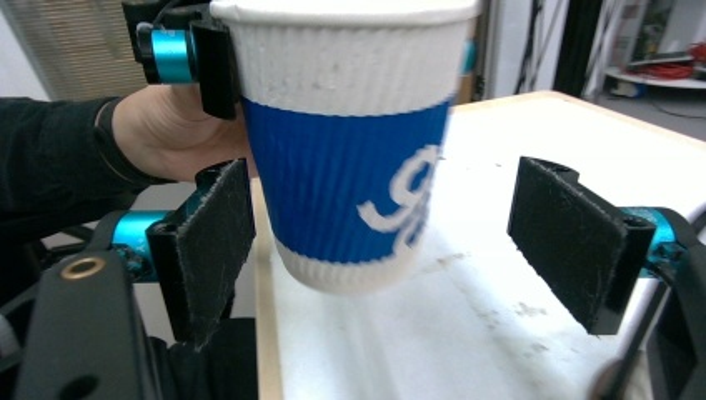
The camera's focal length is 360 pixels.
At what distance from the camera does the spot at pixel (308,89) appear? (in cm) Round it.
9 centimeters
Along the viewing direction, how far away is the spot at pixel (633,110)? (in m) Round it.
2.30 meters
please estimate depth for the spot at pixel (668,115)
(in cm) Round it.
217 centimeters
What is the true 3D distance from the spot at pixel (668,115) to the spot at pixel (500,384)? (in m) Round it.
2.75 meters
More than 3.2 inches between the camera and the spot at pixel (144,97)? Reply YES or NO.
YES
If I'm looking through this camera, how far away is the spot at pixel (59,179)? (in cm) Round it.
28 centimeters
